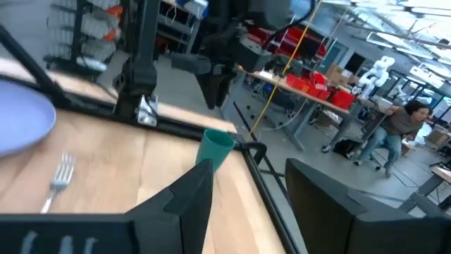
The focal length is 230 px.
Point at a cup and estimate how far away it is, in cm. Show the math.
Position in the image: (216, 145)
Opposite edges: (200, 143), (227, 155)
Span in the image = sqrt((227 - 200)**2 + (155 - 143)**2) = 30 px
Real span ~ 6.7 cm
Distance from the camera = focal length * real span / span in the image = 230 * 6.7 / 30 = 51.4 cm
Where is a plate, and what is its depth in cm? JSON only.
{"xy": [27, 109], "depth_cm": 47.4}
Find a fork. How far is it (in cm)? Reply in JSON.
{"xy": [60, 182], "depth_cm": 38.0}
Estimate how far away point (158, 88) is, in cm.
301.7
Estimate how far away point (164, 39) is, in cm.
381.3
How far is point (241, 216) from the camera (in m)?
0.498
